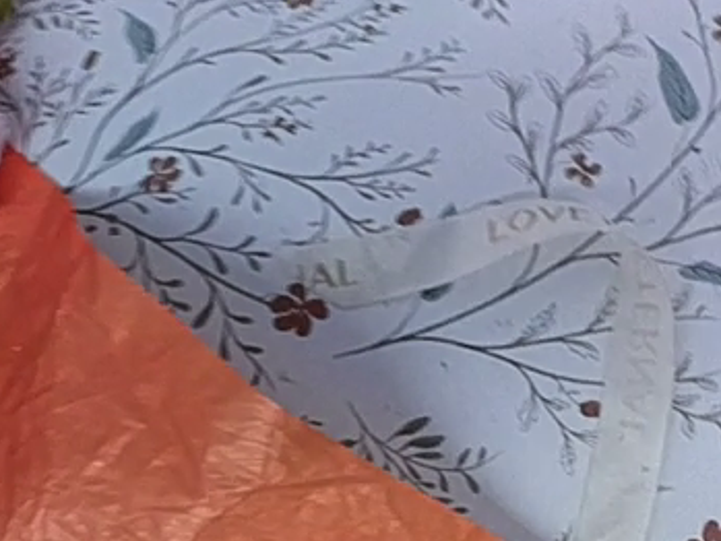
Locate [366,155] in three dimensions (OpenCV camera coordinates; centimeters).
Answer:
(0.3, -4.0, 24.6)

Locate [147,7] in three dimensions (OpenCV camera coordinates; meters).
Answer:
(-0.087, -0.114, 0.277)

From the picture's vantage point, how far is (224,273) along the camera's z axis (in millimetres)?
244

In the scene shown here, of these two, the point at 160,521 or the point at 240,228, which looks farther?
the point at 240,228

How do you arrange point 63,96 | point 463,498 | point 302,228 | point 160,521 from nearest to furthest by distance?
point 160,521 < point 463,498 < point 302,228 < point 63,96

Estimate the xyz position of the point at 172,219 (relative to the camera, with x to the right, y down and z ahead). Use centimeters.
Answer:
(-6.9, -1.9, 25.2)

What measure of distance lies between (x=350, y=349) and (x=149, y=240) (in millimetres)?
85

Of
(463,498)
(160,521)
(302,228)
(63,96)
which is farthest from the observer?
(63,96)

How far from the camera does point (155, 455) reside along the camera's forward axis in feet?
0.641

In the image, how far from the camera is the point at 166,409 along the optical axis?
19.6 centimetres

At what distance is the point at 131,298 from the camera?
0.679 feet

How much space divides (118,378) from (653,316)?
17.3 centimetres

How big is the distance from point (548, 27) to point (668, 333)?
117 mm

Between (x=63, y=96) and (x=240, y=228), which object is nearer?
(x=240, y=228)

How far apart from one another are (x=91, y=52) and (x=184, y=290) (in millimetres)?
118

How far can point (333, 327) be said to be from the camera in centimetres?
23.4

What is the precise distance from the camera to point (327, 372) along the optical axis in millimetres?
230

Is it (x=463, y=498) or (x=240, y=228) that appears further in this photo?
(x=240, y=228)

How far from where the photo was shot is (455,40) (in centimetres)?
25.1

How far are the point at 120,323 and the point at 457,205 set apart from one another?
4.60 inches

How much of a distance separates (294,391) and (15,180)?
147mm

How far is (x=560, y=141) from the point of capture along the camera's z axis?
0.237 metres

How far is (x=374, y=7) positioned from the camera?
0.260 m
